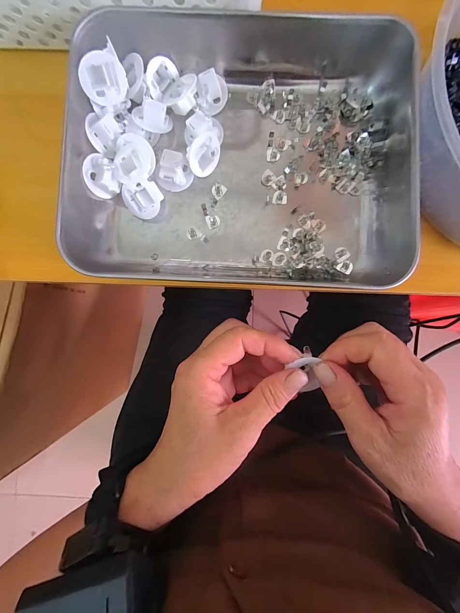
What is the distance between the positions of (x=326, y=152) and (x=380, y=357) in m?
0.176

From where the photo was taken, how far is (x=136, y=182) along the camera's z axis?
22.0cm

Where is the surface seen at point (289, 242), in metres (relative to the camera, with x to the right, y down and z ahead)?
(0.050, -0.055, 0.237)

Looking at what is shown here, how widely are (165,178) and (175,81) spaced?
0.083 metres

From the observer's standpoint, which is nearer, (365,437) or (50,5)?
(365,437)

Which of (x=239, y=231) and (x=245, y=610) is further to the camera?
(x=239, y=231)

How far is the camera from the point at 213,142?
227 millimetres

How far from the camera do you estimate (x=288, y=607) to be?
132mm

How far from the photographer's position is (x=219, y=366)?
6.97 inches

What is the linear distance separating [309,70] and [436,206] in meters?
0.159

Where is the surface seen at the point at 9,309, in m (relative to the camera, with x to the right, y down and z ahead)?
(-0.233, 0.003, 0.297)

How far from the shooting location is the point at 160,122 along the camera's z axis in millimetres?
231

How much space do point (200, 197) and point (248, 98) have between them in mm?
97

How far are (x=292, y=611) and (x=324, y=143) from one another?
0.304 m

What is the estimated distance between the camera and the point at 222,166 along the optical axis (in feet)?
0.794

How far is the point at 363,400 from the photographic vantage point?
6.92 inches

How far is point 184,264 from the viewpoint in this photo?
0.240m

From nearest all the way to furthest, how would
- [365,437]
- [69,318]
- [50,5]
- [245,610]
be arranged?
[245,610] → [365,437] → [50,5] → [69,318]

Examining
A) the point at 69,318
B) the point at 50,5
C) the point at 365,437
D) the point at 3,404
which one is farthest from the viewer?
the point at 69,318

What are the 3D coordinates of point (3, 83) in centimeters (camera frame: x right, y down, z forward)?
(-20.1, -19.8, 24.9)

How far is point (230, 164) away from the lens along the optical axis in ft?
0.792

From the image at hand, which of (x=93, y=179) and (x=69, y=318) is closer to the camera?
(x=93, y=179)

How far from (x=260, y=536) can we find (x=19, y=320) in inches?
11.98
